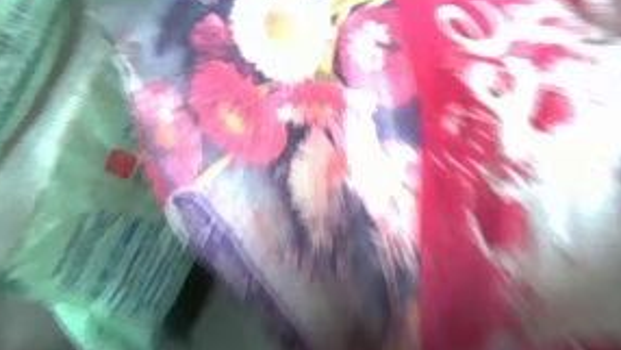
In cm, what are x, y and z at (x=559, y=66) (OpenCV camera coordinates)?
(3.8, -1.7, 10.5)

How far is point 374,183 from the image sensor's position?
104 mm

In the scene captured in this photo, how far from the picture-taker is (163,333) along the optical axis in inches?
7.22

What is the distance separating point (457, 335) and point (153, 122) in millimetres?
55

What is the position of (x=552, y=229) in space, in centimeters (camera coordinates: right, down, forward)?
(3.7, 0.8, 10.5)

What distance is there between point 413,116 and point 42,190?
8.3cm

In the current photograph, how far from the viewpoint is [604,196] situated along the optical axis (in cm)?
10.6

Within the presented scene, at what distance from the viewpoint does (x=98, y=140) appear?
14.8cm

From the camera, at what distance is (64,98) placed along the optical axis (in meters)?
0.146

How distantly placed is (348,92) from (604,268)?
1.91 inches

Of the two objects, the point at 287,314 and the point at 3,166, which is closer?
the point at 287,314

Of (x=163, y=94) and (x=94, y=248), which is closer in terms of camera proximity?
(x=163, y=94)

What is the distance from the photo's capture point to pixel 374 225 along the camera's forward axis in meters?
0.104

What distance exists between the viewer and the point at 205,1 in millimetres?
105

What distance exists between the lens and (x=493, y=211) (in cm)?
10.4

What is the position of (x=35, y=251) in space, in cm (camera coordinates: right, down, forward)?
(-5.5, 1.6, 15.0)

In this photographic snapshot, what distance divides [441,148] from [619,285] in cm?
3.6

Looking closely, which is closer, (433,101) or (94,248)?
(433,101)

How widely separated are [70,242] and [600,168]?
106 millimetres

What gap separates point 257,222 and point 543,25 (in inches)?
2.08

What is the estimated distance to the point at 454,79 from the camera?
10.3 cm
